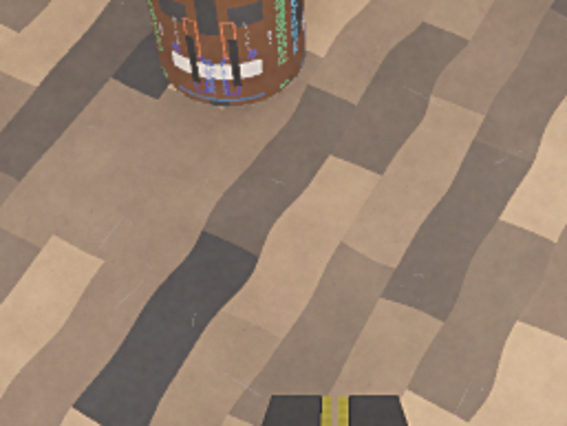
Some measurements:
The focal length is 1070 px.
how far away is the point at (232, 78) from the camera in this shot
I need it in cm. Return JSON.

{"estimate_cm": 50.6}

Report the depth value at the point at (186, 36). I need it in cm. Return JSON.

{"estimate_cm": 48.8}

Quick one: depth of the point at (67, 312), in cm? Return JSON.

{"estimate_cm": 47.1}

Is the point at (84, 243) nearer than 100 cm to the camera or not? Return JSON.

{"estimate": true}

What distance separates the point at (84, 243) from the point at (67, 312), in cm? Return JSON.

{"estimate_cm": 3.5}

